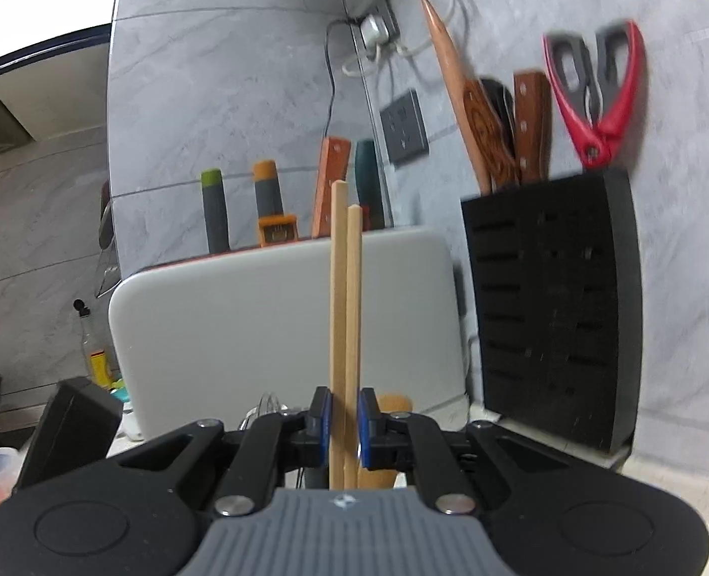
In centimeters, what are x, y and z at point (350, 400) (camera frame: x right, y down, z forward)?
(-0.1, 4.2, 13.8)

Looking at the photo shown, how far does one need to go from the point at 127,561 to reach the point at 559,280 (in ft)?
1.033

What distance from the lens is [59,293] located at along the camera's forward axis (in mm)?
748

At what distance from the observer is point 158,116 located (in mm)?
425

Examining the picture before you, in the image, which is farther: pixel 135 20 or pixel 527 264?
pixel 135 20

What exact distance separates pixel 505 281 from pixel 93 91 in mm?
916

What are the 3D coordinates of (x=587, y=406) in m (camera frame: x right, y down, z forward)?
(0.195, 0.096, 0.258)

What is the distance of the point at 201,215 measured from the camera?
458mm

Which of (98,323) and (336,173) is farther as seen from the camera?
(98,323)

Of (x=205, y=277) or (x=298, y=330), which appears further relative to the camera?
(x=298, y=330)

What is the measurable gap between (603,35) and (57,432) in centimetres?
44.2

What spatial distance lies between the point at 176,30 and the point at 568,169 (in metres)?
0.559

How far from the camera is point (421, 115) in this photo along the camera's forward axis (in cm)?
46.2

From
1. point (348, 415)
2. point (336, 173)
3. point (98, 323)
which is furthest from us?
point (98, 323)

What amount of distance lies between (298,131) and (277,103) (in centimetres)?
5.4

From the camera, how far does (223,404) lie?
0.328 metres

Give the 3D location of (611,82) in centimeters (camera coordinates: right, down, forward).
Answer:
(20.7, -16.9, 21.5)

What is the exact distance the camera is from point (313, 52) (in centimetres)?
52.0

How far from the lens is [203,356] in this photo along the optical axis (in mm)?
319

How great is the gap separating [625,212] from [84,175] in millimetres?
1098

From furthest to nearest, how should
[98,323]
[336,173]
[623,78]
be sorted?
1. [98,323]
2. [336,173]
3. [623,78]

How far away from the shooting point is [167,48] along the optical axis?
1.383 feet

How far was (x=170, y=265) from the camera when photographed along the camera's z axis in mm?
339
